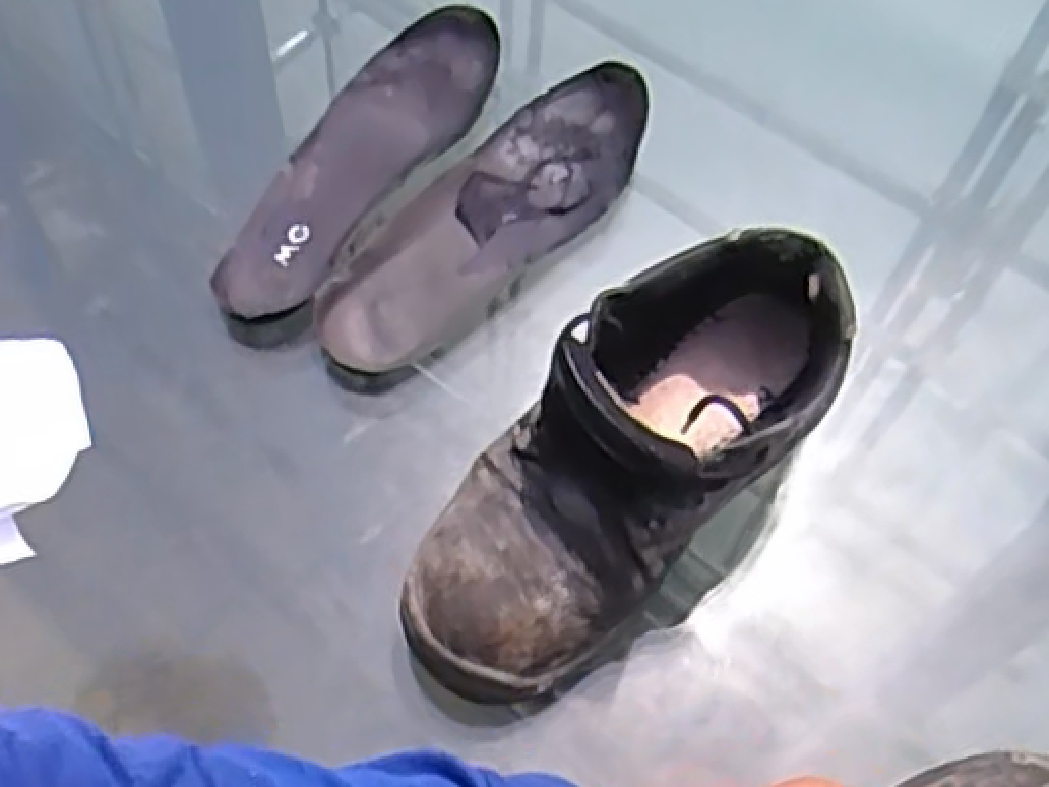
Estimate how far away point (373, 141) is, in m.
0.685
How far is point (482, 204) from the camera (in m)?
0.656
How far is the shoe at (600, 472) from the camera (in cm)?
54.5
